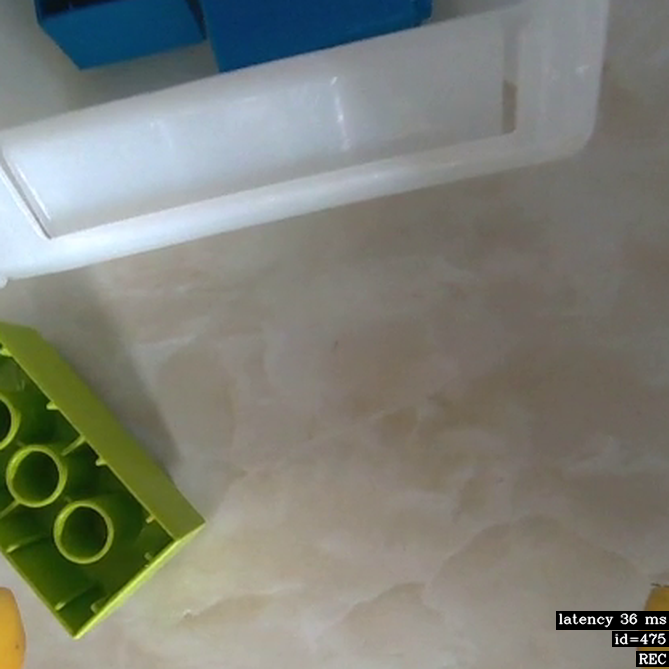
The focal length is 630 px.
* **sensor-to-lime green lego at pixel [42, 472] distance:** 14.2 cm.
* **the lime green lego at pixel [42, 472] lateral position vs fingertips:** 6.5 cm left.
